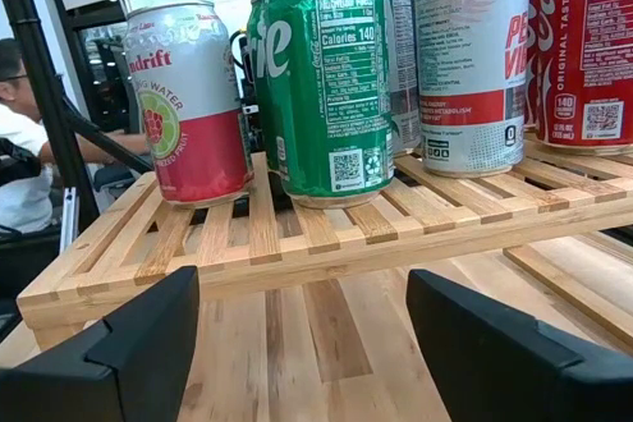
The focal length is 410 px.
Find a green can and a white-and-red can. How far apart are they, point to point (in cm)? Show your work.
Green can: at (325, 37), depth: about 19.6 cm
White-and-red can: at (178, 44), depth: about 23.6 cm
Difference across the image: about 8.0 cm
Depth difference = 23.6 - 19.6 = 4.0 cm
Straight-line distance = sqrt(difference across the image^2 + depth difference^2) = sqrt(8.0^2 + 4.0^2) = 8.9 cm
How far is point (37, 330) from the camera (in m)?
0.197
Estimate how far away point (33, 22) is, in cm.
66.5
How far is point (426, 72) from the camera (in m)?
0.240
